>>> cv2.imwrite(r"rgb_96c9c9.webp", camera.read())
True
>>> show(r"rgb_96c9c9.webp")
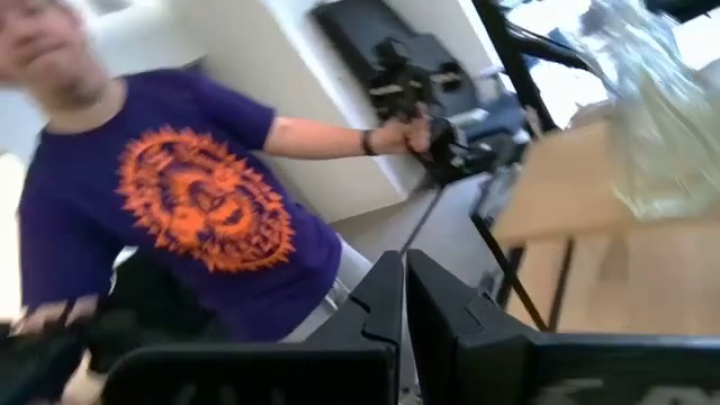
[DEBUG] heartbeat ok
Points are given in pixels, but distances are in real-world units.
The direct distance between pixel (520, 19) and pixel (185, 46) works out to 3.60 meters.
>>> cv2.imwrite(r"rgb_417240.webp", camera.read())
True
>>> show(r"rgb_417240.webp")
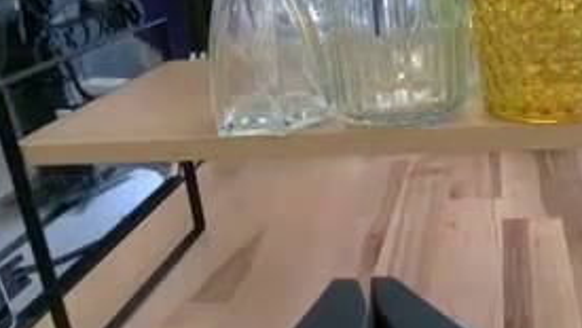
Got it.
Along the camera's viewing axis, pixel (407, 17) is 0.30 meters out.
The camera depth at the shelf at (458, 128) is 0.31 meters.
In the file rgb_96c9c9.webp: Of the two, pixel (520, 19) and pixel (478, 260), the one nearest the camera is pixel (520, 19).
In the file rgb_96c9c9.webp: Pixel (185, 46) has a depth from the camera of 3.40 meters.
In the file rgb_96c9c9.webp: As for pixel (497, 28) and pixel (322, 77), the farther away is pixel (322, 77).
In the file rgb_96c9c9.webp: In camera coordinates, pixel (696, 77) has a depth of 0.23 meters.
